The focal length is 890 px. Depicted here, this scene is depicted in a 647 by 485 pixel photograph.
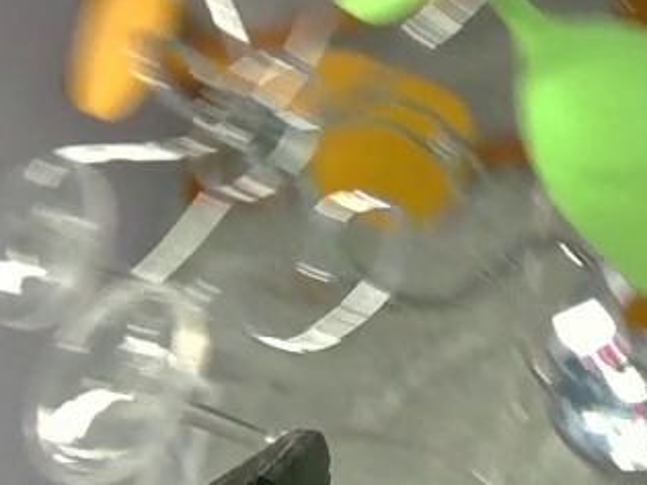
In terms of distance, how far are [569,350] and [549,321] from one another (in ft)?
0.159

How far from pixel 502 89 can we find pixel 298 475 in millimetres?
633

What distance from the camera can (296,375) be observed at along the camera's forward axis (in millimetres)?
775

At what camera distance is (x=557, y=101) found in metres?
0.305

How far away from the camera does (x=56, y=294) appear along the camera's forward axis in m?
0.369

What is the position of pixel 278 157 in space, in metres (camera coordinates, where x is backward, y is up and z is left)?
(-0.330, 0.029, 0.014)

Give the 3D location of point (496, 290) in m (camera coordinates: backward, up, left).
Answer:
(-0.648, -0.035, -0.127)

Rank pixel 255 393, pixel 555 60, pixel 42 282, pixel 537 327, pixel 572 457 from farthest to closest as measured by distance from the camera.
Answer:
pixel 255 393 → pixel 537 327 → pixel 572 457 → pixel 42 282 → pixel 555 60

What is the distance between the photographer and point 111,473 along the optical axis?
0.285 meters

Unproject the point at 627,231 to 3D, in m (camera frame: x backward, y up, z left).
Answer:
(-0.312, 0.005, -0.110)

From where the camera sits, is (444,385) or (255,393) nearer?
(444,385)

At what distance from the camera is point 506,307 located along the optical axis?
0.635 meters

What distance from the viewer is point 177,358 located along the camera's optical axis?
28.8 cm

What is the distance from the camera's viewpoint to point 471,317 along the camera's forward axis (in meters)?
0.655

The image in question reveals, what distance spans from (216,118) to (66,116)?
2.280 ft

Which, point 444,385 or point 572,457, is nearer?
point 572,457

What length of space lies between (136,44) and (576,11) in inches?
16.06

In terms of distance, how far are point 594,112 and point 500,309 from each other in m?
0.354

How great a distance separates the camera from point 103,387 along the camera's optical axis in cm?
31.1

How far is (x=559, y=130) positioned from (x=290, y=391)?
0.506 m

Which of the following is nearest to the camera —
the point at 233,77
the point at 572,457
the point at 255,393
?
the point at 233,77

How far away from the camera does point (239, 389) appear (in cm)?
82.4
